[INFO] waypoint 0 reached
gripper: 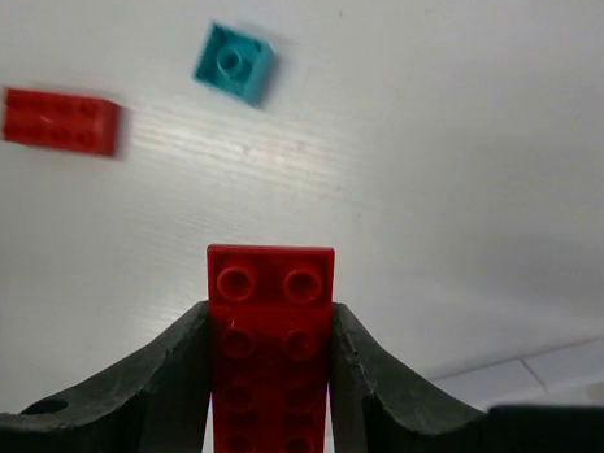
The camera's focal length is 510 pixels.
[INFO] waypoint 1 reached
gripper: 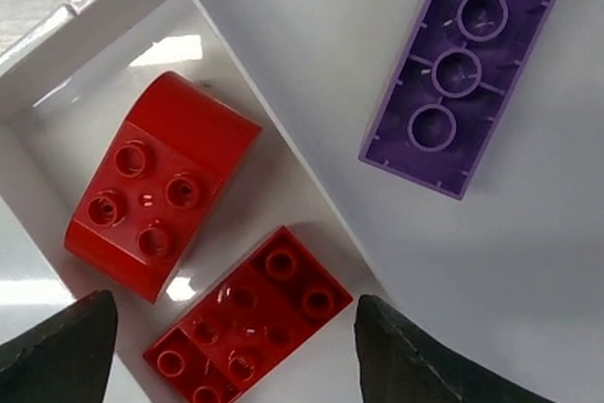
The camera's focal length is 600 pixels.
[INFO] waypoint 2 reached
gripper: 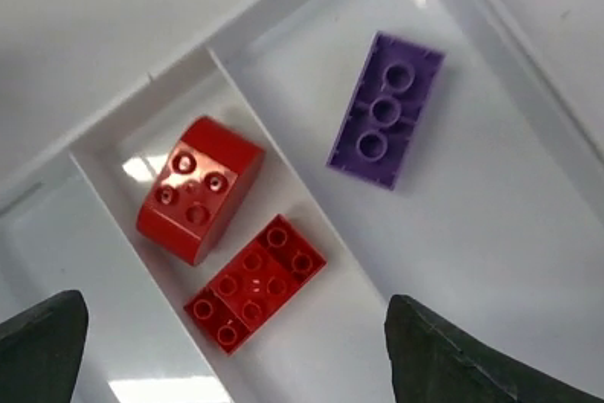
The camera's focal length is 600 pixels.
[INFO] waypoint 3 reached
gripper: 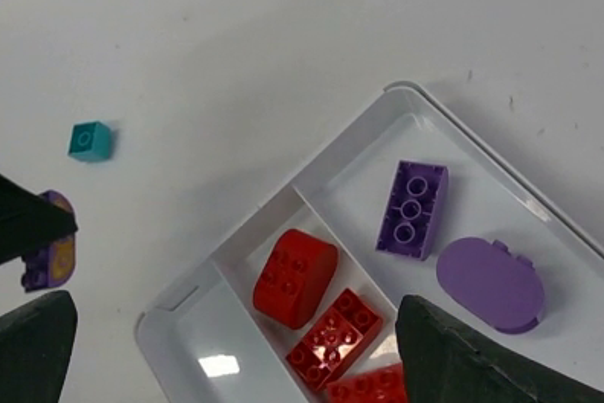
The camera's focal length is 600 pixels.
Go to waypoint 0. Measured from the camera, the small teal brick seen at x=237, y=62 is 26.7cm away.
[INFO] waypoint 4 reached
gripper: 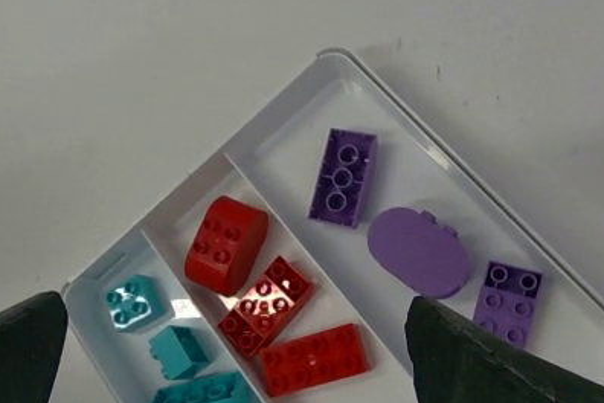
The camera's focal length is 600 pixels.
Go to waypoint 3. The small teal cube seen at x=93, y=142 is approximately 3.9cm in width.
